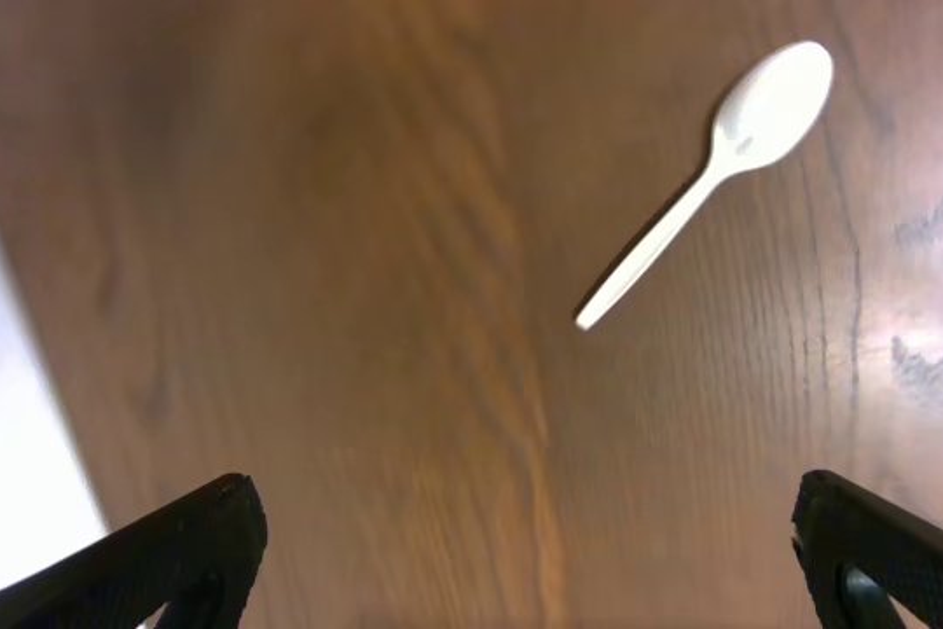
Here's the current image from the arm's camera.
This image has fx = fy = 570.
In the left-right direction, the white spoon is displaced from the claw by eleven centimetres right.
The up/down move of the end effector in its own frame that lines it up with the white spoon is five centimetres up.
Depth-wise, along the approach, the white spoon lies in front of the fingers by twenty centimetres.
